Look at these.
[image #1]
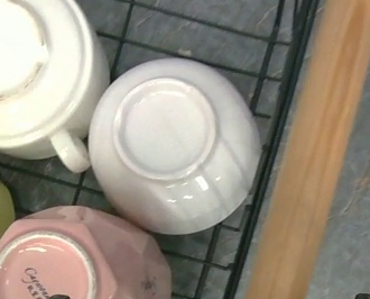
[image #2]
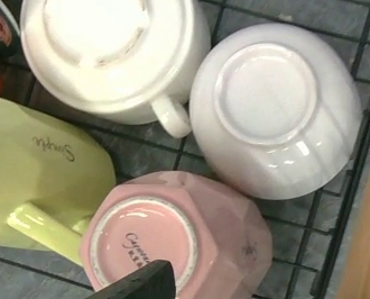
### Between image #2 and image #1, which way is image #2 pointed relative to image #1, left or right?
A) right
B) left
B)

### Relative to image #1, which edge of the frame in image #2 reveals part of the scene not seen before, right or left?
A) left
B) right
A)

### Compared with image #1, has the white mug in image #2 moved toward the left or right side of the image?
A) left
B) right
B)

